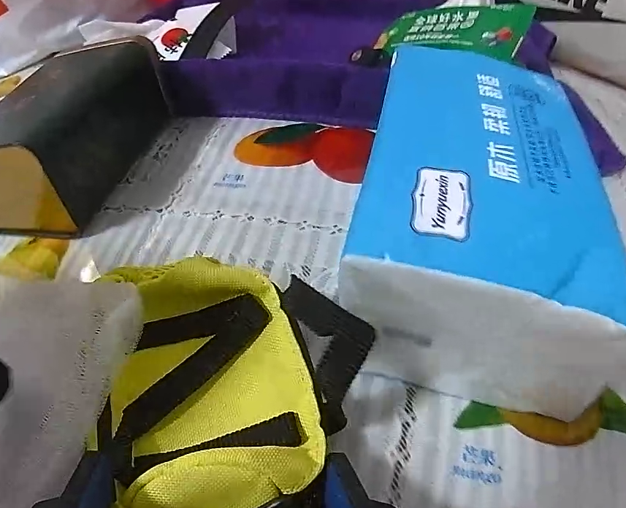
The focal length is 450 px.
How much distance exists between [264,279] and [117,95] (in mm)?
144

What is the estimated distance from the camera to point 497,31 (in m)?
0.22

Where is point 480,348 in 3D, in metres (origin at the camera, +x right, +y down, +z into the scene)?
(0.049, 0.024, 0.121)

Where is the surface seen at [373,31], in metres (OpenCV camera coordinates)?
(0.063, -0.202, 0.371)

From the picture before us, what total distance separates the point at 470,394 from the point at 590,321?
0.05m

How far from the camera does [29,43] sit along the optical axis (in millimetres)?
391

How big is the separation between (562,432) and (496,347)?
0.05m

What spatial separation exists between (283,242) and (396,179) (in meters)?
0.08

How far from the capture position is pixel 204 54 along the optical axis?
0.31 metres

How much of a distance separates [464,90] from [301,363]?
4.96 inches

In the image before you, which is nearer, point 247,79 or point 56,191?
point 56,191

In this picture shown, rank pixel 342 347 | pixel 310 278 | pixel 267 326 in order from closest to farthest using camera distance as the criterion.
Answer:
pixel 342 347
pixel 267 326
pixel 310 278

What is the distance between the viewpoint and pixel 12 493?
0.11 metres

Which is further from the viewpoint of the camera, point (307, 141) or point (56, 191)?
point (307, 141)

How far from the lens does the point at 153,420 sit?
118 millimetres

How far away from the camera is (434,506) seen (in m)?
0.12

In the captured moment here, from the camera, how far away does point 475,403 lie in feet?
0.46

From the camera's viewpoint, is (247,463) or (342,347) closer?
(247,463)

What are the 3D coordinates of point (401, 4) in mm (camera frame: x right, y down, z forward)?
(92, -234, 369)

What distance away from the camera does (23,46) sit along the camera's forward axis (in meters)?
0.39

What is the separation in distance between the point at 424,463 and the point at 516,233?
0.240 feet

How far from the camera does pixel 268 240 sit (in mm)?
196

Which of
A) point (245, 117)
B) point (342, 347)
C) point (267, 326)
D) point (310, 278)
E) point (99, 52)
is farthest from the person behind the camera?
point (245, 117)
